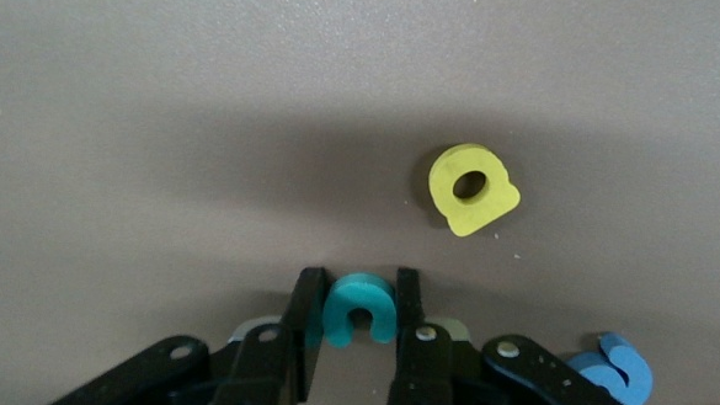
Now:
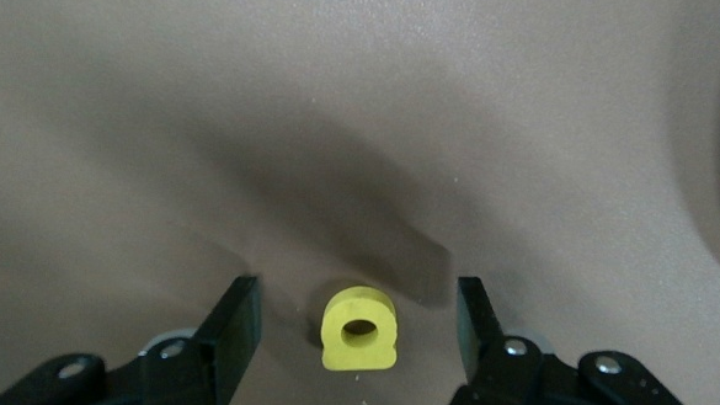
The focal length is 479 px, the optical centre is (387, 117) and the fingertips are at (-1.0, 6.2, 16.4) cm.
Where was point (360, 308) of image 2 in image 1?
[458, 163]
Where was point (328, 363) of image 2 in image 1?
[459, 231]
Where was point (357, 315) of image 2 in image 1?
[459, 172]
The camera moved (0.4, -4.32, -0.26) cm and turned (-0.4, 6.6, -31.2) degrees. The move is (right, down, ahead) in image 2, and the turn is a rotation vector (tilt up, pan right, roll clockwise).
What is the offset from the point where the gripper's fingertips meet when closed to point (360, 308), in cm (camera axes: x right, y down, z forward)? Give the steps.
In image 1: (458, 163)
Lens distortion: small
Corrected for the turn = (458, 163) rotated by (0.4, -6.6, 31.2) degrees = (372, 175)
Shift in y = 175 - 308 = -133 px
Pixels from centre = 175 - 117 = 58 px
Depth = (focal length * move down - pixels from centre * move ahead) / shift = (479 * (-4.32) - 58 * (-0.26)) / (-133) = (-2069.28 - (-15.08)) / (-133) = -2054.2 / (-133) = 15.4 cm
Right of the camera = (x - centre x) * depth / focal length = (360 - 387) * 15.4 / 479 = -0.9 cm
Down from the camera = (y - centre y) * depth / focal length = (308 - 117) * 15.4 / 479 = 6.1 cm
From the fingertips = (right, down, depth) - fingertips = (-0.9, 6.1, 15.4) - (-1.0, 6.2, 16.4) = (0.1, -0.1, -1.0) cm
Between the fingers? yes
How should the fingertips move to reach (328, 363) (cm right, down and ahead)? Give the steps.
In image 1: (459, 231)
Lens distortion: small
Corrected for the turn = (459, 231) rotated by (0.4, -6.6, 31.2) degrees = (338, 233)
Shift in y = 233 - 363 = -130 px
Pixels from centre = 233 - 117 = 116 px
Depth = (focal length * move down - pixels from centre * move ahead) / shift = (479 * (-4.32) - 116 * (-0.26)) / (-130) = (-2069.28 - (-30.16)) / (-130) = -2039.12 / (-130) = 15.7 cm
Right of the camera ~ -2.0 cm
Down from the camera ~ 8.2 cm
From the fingertips = (right, down, depth) - fingertips = (-2.0, 8.2, 15.7) - (-1.0, 6.2, 16.4) = (-1.0, 2.0, -0.7) cm
Between the fingers? no
